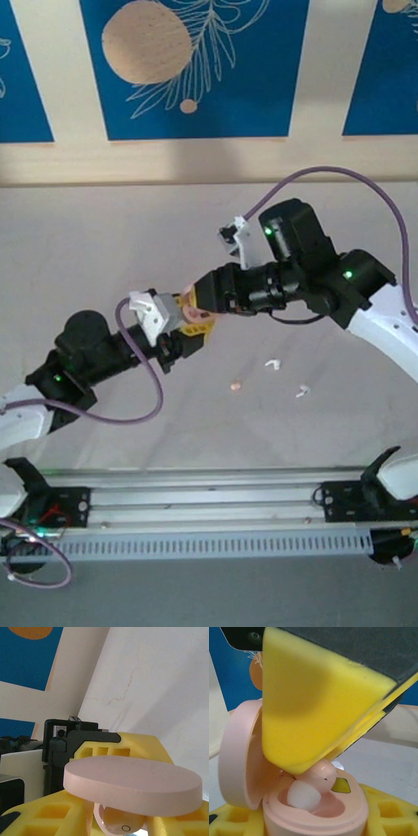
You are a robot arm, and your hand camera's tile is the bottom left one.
Up or down relative to the camera picture to get the arm pointing at the earbud at column 120, row 823?

down

